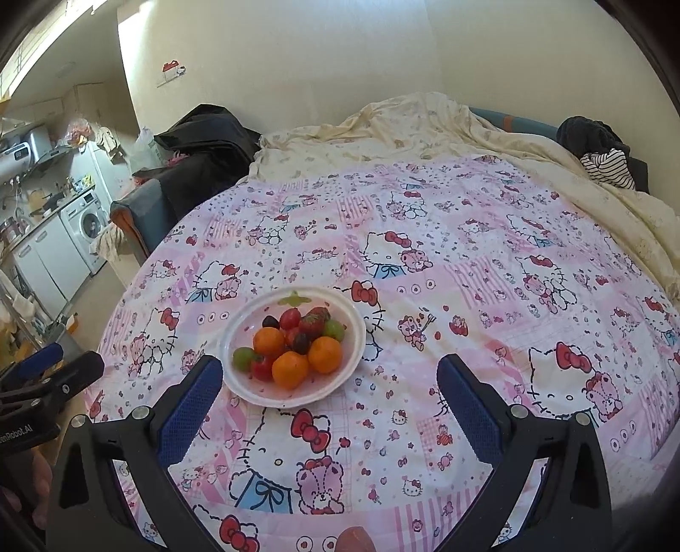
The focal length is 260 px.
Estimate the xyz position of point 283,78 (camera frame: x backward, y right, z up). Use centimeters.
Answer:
(-119.7, -27.4, 121.5)

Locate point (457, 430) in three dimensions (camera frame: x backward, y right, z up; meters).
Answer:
(-0.197, 0.121, -0.140)

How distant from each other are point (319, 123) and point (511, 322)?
155.6cm

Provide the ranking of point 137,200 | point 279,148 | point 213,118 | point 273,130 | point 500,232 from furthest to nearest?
1. point 273,130
2. point 279,148
3. point 213,118
4. point 137,200
5. point 500,232

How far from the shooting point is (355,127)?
1267mm

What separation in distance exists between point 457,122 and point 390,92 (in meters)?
0.493

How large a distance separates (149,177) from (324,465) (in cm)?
88.6

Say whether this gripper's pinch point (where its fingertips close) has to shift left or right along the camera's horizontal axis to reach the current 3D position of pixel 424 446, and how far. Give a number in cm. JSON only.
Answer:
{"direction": "right", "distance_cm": 8.8}

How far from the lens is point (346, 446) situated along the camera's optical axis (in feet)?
0.727

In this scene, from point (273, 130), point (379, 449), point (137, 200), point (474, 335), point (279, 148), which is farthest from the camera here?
point (273, 130)

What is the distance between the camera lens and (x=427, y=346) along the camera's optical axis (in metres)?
0.293

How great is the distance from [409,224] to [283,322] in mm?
317

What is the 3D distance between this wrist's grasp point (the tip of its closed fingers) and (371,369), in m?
0.177

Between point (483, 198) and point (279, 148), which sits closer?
point (483, 198)

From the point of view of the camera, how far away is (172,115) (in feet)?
3.922

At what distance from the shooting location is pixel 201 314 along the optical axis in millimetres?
392

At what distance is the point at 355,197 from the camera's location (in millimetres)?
629

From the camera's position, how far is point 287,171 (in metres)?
0.999

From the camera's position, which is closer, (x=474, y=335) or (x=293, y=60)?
(x=474, y=335)

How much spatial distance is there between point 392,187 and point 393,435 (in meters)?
0.589

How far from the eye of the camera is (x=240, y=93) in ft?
3.975

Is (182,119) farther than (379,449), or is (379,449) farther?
(182,119)

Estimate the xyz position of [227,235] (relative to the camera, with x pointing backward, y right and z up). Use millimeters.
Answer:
(-574, -238, 110)

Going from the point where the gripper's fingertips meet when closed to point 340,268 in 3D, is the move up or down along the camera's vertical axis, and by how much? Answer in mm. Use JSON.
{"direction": "up", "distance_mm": 59}

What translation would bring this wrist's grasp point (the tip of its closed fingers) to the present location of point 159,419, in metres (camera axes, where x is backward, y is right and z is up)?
(0.067, -0.056, -0.007)

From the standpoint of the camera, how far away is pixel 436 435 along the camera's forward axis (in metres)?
0.203

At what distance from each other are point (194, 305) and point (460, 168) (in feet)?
2.760
